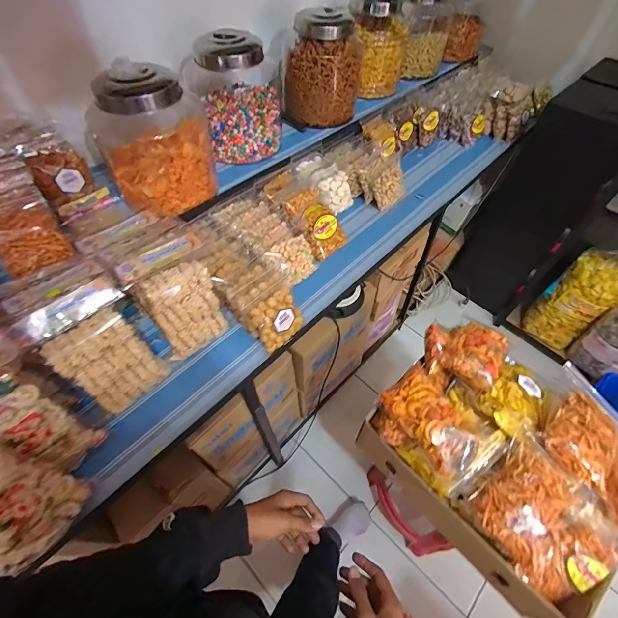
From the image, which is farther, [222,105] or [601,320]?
[601,320]

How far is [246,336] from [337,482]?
2.704 feet

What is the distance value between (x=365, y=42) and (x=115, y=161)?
98.1 cm

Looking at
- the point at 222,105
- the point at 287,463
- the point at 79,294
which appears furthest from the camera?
the point at 287,463

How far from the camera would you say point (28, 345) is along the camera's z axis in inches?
22.65

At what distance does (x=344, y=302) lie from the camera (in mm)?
1024

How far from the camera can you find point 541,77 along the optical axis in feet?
5.102

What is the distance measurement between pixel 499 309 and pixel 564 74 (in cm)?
111.4

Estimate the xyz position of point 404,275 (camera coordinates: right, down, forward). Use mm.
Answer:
(361, -126, 1269)

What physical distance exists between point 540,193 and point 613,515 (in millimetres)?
1294

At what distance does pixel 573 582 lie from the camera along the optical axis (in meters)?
0.615

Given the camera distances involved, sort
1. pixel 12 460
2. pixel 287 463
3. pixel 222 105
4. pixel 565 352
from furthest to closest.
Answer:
pixel 565 352, pixel 287 463, pixel 222 105, pixel 12 460

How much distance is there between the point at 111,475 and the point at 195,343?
0.297 metres

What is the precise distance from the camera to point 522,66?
1.588 meters

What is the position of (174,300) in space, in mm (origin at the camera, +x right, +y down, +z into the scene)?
(-283, -17, 702)

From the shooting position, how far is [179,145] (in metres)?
0.776

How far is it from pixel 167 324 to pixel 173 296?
65 millimetres

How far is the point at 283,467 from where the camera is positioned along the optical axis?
4.390 feet

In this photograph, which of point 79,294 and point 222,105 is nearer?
point 79,294

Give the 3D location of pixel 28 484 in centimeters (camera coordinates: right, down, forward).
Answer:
(-42.8, 26.7, 50.9)

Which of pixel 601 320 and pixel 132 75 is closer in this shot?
pixel 132 75

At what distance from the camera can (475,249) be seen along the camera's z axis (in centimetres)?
177.0

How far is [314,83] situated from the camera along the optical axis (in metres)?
1.071
